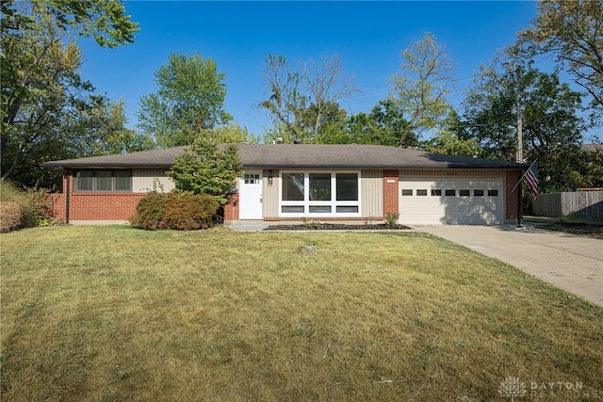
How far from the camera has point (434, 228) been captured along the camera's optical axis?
12.4 meters

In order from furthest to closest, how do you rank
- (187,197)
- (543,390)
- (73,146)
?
(73,146)
(187,197)
(543,390)

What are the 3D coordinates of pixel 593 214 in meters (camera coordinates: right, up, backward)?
(16.36, -0.74, -18.38)

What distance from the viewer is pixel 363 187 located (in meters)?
13.8

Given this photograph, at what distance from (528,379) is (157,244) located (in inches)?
303

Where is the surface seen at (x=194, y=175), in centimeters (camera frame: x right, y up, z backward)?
(-400, 95, -1225)

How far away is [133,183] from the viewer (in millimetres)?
13547

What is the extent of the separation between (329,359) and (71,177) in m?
14.6

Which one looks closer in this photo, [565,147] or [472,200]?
[472,200]

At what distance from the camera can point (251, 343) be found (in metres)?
2.97

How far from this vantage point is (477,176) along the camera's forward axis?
13.9m

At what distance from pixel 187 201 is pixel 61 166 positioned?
19.5 ft

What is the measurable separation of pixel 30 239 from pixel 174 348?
8412 mm

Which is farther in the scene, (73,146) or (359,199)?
(73,146)

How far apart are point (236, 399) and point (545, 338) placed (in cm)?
284

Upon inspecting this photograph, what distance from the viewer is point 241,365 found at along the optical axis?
8.50ft

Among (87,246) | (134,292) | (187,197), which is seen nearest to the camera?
(134,292)

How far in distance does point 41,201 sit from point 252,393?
1432 cm

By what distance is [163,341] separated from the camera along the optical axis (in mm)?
2998

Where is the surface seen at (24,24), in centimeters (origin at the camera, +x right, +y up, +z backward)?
(-778, 494, -918)

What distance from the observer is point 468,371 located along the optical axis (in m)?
2.52

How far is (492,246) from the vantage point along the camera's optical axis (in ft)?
27.1

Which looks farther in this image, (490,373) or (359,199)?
(359,199)
